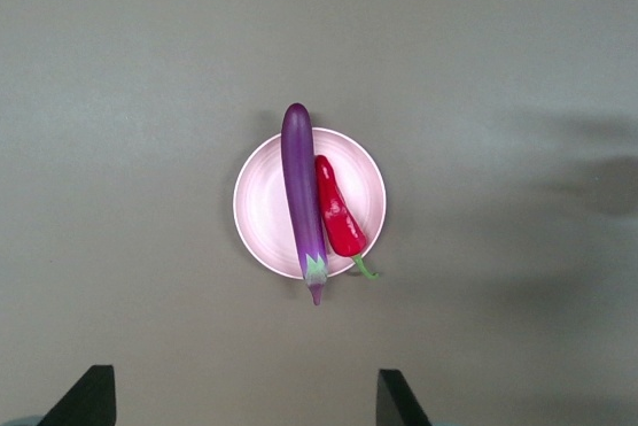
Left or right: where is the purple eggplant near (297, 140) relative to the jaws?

Right

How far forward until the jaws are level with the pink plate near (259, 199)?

0.432 m

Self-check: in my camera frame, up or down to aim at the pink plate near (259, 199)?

Up

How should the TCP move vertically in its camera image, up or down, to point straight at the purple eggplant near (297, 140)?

Up

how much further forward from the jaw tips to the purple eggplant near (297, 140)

0.376 m

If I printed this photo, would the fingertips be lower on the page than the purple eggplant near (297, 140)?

Yes

